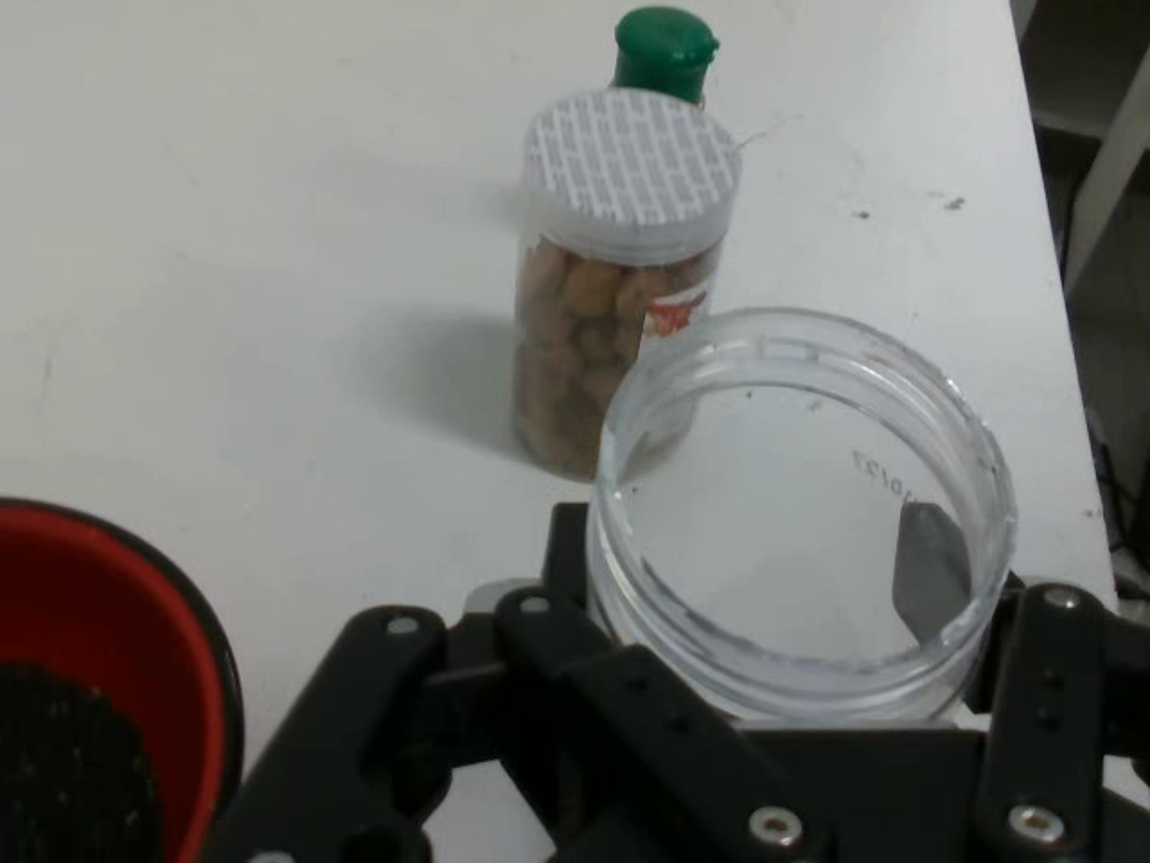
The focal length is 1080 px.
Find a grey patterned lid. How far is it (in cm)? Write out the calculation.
Position in the image: (629, 169)
Opposite edges: (525, 176), (737, 176)
Size in pixels = 737 - 525 = 212 px
Physical size ~ 6.1 cm
Distance from the camera = focal length * physical size / size in pixels = 1080 * 6.1 / 212 = 31.1 cm
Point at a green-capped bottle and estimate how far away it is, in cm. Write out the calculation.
Position in the image: (665, 44)
Opposite edges: (616, 40), (709, 62)
Size in pixels = sqrt((709 - 616)**2 + (62 - 40)**2) = 96 px
Physical size ~ 3.5 cm
Distance from the camera = focal length * physical size / size in pixels = 1080 * 3.5 / 96 = 39.4 cm
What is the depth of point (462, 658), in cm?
14.4
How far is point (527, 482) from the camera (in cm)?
38.9
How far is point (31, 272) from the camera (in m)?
0.43
